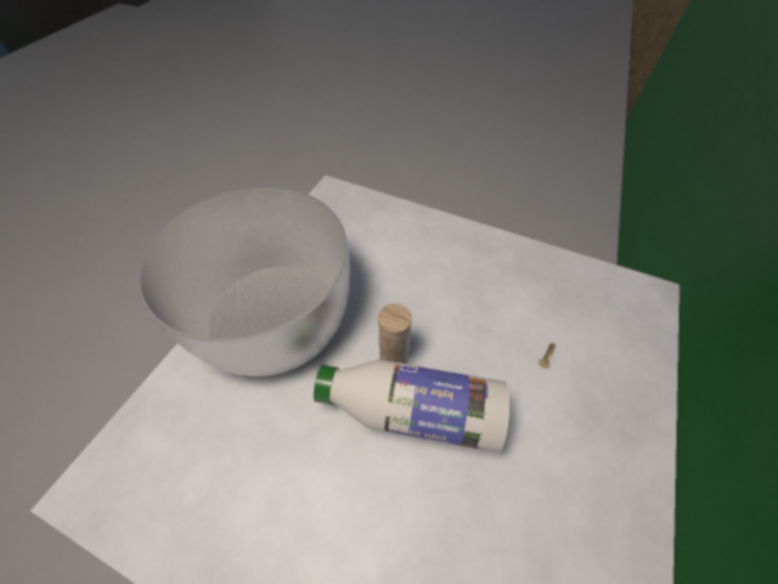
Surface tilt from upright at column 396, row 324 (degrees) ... 89°
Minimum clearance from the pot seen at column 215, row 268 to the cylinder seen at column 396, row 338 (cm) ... 3.2 centimeters
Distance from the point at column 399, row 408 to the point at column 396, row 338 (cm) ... 5.0 centimeters
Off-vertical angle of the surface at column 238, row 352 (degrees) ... 1°
